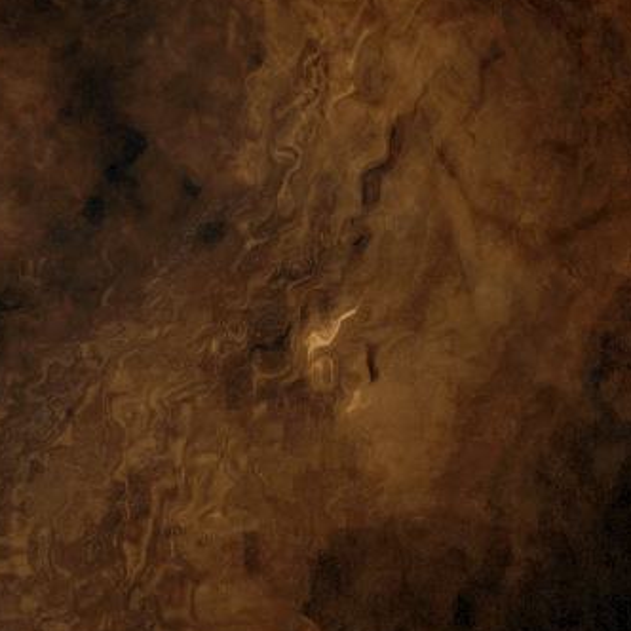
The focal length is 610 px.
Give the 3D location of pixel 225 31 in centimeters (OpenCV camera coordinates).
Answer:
(-71, -229, 488)

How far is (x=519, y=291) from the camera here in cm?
339

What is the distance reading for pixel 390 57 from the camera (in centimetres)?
375

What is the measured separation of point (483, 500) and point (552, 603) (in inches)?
21.4

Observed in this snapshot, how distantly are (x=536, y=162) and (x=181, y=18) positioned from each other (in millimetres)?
3290

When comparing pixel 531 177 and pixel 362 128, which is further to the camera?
pixel 362 128

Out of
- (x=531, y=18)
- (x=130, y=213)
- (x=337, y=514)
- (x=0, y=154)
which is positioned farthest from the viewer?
(x=130, y=213)

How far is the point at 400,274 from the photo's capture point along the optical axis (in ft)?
14.0

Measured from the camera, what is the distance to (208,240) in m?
5.36

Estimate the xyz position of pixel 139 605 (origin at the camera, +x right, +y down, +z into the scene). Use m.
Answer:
(-0.89, 1.49, 3.31)

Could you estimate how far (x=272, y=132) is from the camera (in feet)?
17.9

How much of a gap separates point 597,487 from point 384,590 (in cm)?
110

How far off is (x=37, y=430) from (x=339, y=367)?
240 centimetres

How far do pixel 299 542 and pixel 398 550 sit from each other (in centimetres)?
54

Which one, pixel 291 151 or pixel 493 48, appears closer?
pixel 493 48

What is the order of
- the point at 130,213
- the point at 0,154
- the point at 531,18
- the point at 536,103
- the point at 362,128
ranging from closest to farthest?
the point at 531,18
the point at 536,103
the point at 362,128
the point at 0,154
the point at 130,213

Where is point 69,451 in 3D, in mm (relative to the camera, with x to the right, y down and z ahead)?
(-1668, 925, 4401)

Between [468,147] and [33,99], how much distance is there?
3.34 meters

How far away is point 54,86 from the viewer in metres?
4.77

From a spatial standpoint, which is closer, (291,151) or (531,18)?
(531,18)

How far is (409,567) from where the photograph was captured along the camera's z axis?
2878 mm

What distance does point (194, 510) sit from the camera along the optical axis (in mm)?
3609

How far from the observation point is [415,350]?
3755 mm
